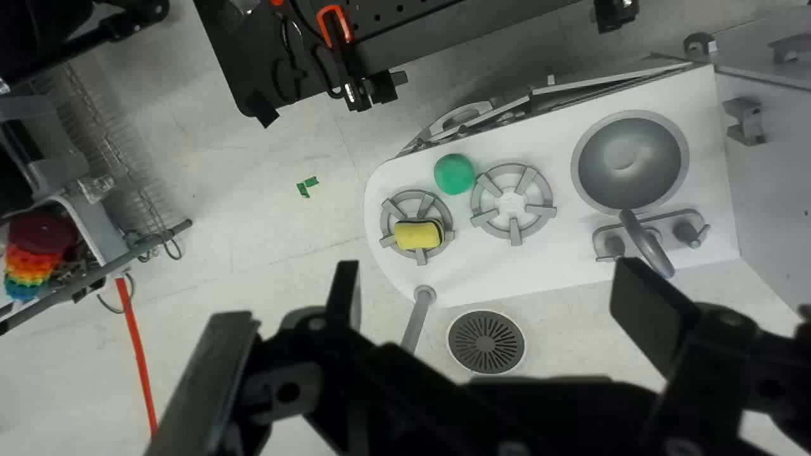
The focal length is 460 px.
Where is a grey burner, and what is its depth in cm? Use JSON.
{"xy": [542, 209], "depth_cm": 77.2}
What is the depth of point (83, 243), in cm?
149.1
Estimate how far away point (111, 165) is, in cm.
155.3
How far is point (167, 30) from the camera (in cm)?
134.3
